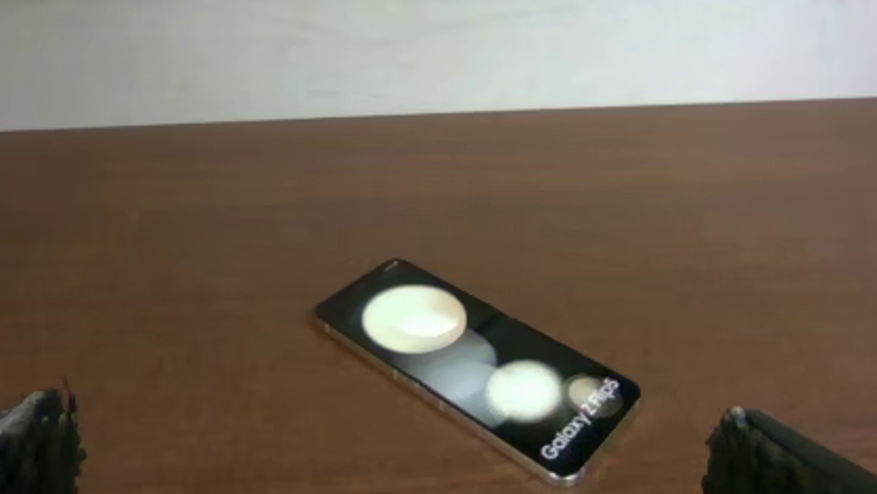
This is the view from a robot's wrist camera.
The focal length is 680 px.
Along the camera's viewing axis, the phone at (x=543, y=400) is 32.0cm out.
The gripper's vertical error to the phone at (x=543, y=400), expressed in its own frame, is 15.4cm down.
